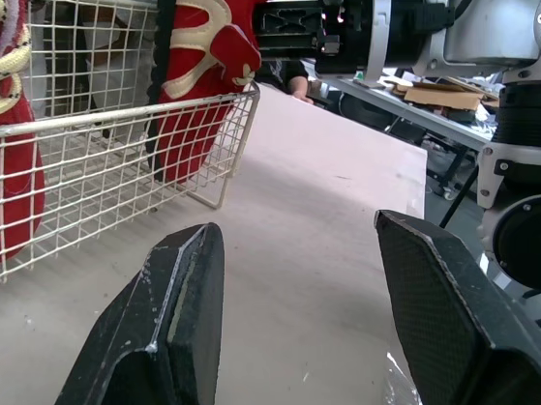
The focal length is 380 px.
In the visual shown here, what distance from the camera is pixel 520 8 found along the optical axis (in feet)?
0.746

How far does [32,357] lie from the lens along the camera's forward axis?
169 mm

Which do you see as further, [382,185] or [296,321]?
[382,185]

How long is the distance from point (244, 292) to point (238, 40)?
0.156 m

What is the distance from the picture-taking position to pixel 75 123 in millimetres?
164

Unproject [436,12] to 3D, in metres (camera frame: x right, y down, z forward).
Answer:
(0.100, -0.115, 0.233)

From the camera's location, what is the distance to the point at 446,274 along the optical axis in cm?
6.6

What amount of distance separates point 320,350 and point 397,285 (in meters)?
0.152

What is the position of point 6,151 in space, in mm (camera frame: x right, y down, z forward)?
(-107, -21, 151)

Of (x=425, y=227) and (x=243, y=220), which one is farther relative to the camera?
(x=243, y=220)

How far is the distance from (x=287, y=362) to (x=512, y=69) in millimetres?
225

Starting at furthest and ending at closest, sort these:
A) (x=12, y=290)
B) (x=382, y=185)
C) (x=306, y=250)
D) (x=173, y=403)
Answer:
(x=382, y=185), (x=306, y=250), (x=12, y=290), (x=173, y=403)

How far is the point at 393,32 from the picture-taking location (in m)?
0.240

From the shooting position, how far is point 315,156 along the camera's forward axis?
52.1 centimetres

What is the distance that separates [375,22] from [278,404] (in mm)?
223

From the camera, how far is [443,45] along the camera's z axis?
9.50 inches

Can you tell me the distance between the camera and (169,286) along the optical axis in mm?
66

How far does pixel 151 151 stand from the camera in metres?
0.257

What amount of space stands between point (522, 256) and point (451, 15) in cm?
15.2

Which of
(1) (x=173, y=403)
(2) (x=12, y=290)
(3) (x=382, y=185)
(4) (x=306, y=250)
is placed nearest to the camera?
(1) (x=173, y=403)

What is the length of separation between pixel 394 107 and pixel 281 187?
30.07 inches

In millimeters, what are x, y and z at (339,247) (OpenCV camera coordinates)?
(59, 39, 333)
